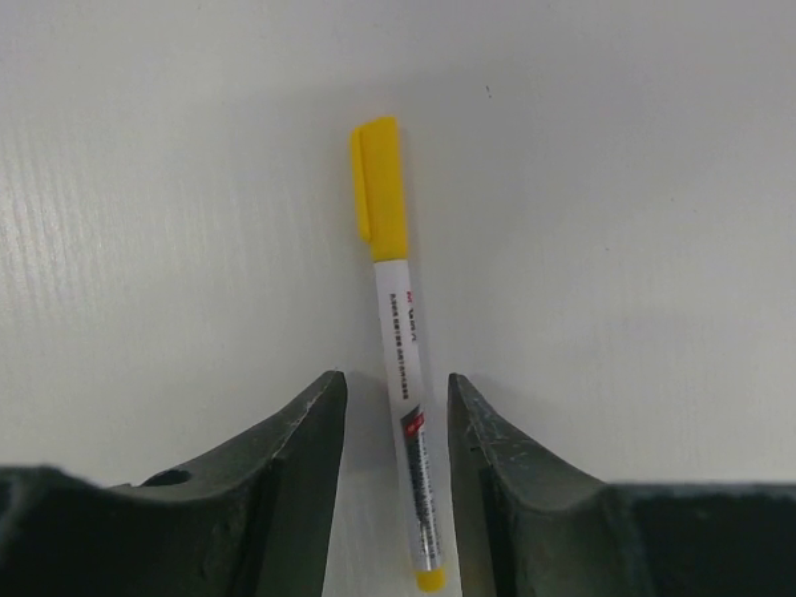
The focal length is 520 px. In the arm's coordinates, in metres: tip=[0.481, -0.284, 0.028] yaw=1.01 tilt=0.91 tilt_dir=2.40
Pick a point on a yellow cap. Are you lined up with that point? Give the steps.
Yellow cap: at (375, 158)
Where the gripper would land, going straight down: (416, 385)
Error right in the image: about -0.013 m
Error up in the image: about 0.066 m
Image right, in the arm's axes = (cos(yaw), sin(yaw)) = (cos(1.01), sin(1.01)) = (0.532, 0.847)
Image up, in the arm's axes = (-sin(yaw), cos(yaw)) = (-0.847, 0.532)
Move = error right * image right + error up * image up = -0.013 * (0.532, 0.847) + 0.066 * (-0.847, 0.532) = (-0.063, 0.024) m
Target = tip + move = (0.481, -0.284) + (-0.063, 0.024) = (0.418, -0.260) m
Length of the move = sqrt((-0.063)^2 + 0.024^2) = 0.067 m
Lined up (within 0.02 m)? 0.067 >= 0.02, so no
